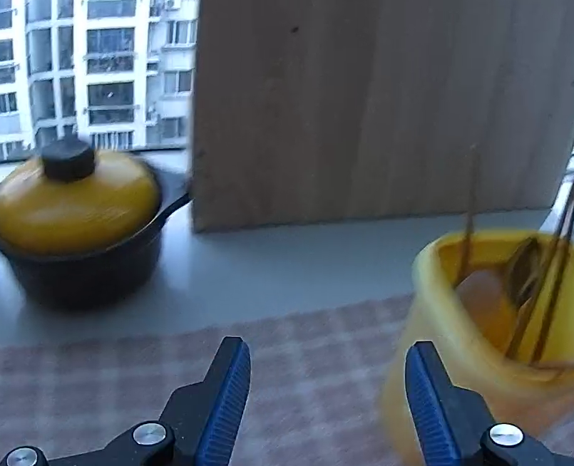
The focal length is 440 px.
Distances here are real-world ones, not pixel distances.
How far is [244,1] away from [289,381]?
0.314 metres

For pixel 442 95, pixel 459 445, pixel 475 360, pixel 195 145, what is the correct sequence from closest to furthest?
pixel 459 445 < pixel 475 360 < pixel 195 145 < pixel 442 95

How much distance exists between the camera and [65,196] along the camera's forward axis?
0.998ft

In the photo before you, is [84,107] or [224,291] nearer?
[224,291]

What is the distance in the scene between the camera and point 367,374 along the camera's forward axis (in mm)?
329

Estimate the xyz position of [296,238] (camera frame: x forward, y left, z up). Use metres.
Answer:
(0.462, -0.010, -0.005)

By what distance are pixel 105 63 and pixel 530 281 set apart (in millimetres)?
480

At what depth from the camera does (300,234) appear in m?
0.468

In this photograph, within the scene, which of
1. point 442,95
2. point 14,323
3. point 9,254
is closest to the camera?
point 9,254

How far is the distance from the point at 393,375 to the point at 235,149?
0.251 m

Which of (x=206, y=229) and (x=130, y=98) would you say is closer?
(x=206, y=229)

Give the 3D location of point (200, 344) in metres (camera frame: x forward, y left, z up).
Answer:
(0.332, 0.069, -0.086)

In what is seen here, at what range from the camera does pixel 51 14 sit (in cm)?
39.4

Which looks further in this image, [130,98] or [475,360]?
[130,98]

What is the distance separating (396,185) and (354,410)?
27.8cm

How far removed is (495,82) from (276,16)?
27.7 centimetres

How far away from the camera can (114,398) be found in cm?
28.1

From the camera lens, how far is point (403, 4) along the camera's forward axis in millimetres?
380

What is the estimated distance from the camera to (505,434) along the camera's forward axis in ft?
0.233

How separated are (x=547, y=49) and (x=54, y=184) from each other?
56.4 centimetres

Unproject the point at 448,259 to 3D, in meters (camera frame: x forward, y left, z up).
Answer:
(0.247, -0.095, -0.016)

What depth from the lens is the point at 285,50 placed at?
376mm

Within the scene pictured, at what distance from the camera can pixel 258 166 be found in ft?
1.409
